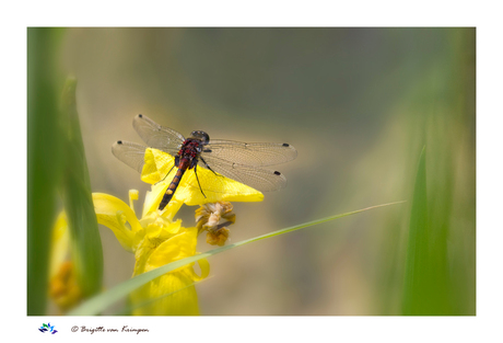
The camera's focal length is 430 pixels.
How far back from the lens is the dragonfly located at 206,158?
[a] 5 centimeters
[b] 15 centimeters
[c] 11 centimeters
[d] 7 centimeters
[b]

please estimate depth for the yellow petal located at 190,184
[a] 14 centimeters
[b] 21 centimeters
[a]

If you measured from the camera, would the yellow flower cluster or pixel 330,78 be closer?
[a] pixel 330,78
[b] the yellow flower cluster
[b]

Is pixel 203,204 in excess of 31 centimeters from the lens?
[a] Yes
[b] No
[b]

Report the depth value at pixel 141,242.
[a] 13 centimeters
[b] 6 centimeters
[a]

